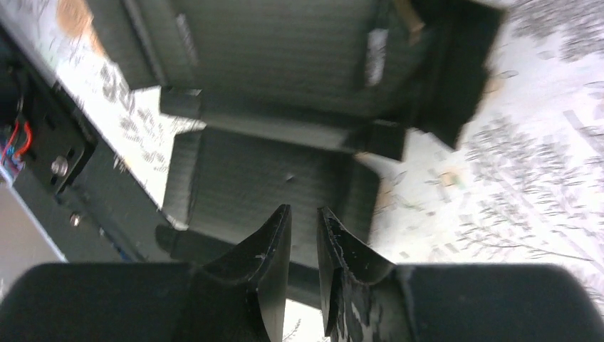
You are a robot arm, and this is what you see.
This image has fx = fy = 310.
Q: Are the camera and pixel x=276, y=296 separated by more than 67 millimetres?
A: yes
Q: How much further from the lens than pixel x=350, y=264 is pixel x=434, y=100 in millimetres? Just the number.
A: 83
Q: Which is farther away in this picture, pixel x=480, y=244 or pixel x=298, y=319?
A: pixel x=298, y=319
Q: How much farther than pixel x=256, y=112 is pixel x=103, y=135 from the camera in millimetres? Just the number.
A: 48
